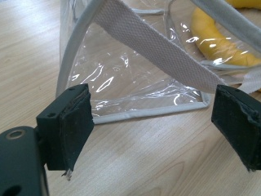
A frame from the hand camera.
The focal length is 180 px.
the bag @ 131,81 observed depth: 0.269 meters
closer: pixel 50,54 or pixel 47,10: Pixel 50,54
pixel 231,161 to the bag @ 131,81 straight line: 0.167 meters
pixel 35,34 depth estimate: 0.341 meters
